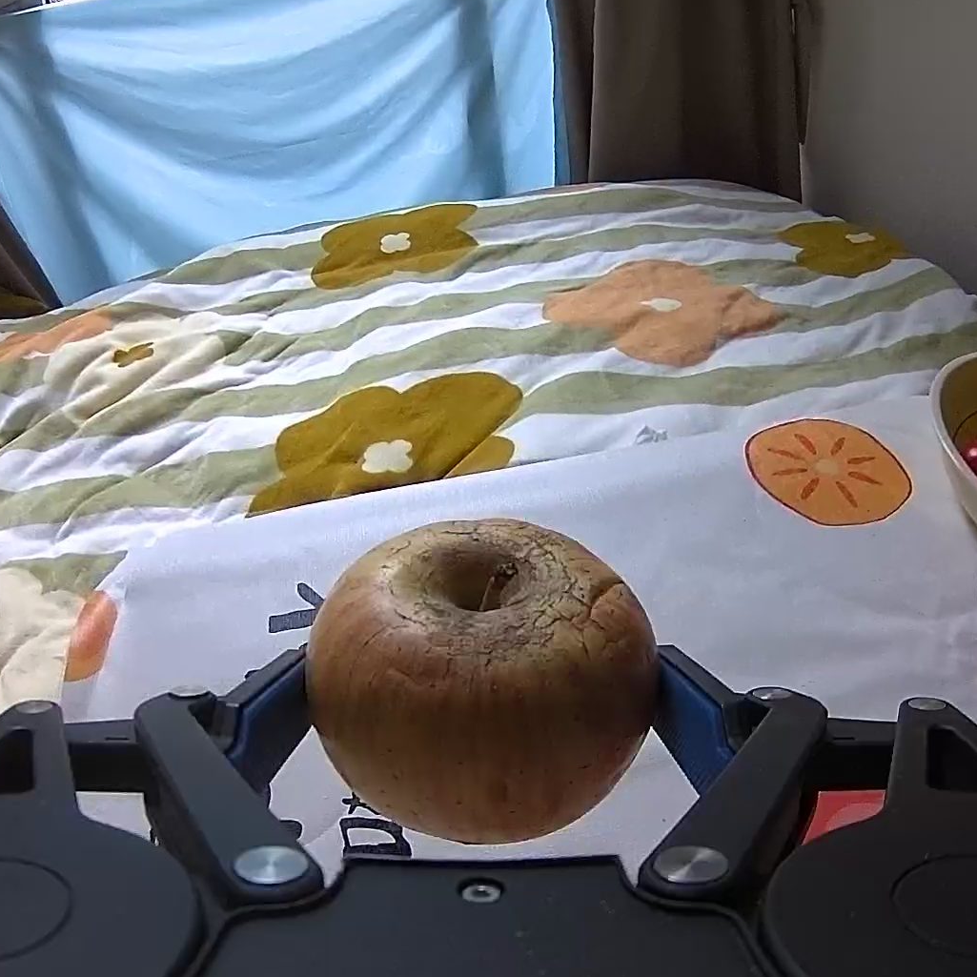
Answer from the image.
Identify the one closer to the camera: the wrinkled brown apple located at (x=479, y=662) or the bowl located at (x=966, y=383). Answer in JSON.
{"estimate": "wrinkled brown apple"}
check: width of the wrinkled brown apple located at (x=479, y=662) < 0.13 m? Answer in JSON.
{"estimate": true}
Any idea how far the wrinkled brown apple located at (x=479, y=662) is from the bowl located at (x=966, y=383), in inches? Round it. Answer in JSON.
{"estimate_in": 14}
